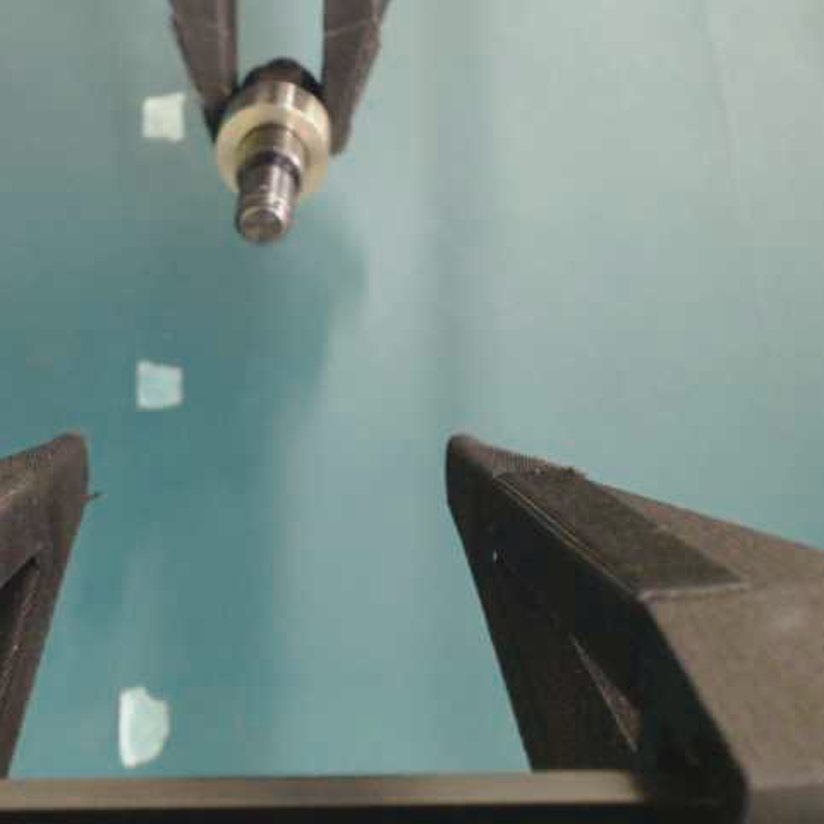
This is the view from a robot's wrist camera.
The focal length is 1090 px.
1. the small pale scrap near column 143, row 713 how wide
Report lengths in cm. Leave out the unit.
1.1
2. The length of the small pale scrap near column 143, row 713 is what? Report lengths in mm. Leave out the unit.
17
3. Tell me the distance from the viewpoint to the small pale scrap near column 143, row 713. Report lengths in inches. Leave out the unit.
9.6
